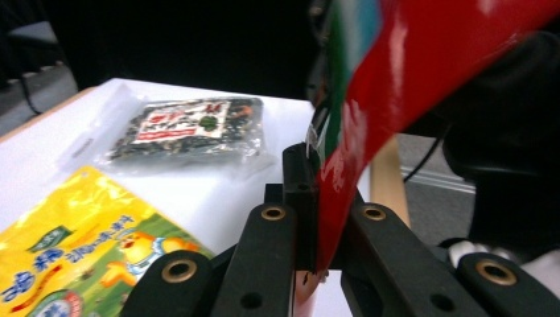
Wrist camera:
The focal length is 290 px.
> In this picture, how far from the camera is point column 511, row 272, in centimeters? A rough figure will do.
That's 6 centimeters.
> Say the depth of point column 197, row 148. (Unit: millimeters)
Roughly 346 millimeters.
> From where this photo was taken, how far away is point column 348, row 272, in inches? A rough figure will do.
It's 3 inches away.
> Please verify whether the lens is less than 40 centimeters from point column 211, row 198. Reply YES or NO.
YES
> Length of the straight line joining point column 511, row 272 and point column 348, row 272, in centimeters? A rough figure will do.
Best guess: 4 centimeters.
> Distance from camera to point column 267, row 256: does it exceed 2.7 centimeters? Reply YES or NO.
YES
